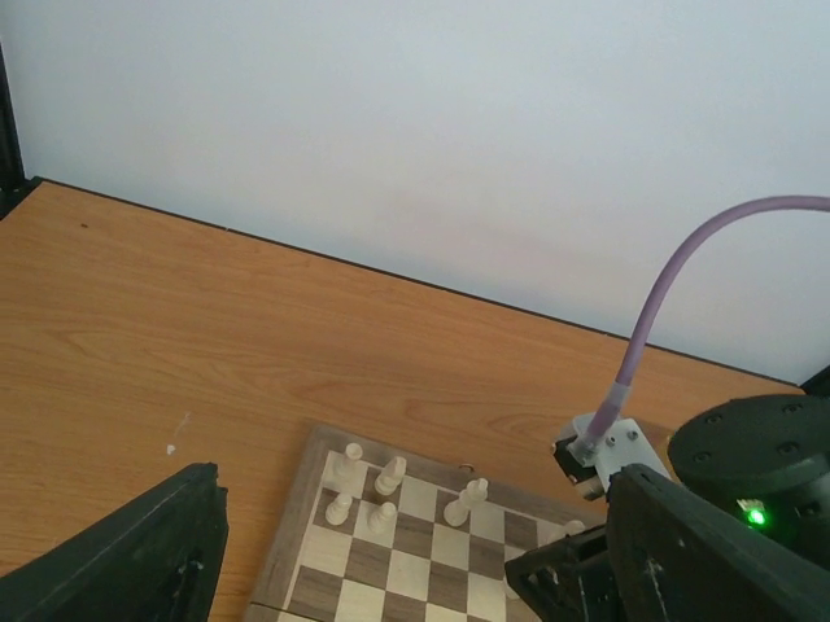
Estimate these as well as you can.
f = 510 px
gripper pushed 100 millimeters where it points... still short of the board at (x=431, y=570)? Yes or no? yes
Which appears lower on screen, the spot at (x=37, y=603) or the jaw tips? the spot at (x=37, y=603)
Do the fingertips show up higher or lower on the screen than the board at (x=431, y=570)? higher
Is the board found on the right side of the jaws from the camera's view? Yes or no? yes
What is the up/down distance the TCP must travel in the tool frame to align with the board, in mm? 255 millimeters down
